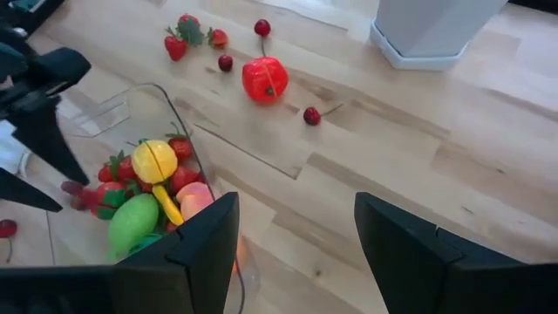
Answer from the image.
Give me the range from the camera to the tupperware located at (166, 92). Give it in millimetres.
426 mm.

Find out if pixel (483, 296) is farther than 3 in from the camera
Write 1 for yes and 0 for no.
0

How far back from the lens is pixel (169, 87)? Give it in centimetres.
The camera is 42.8 cm from pixel (169, 87).

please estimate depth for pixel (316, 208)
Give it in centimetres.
Looks like 33.3 cm.

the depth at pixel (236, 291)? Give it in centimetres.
That's 31.5 cm.

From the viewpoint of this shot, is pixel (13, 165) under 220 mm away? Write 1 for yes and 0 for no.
0

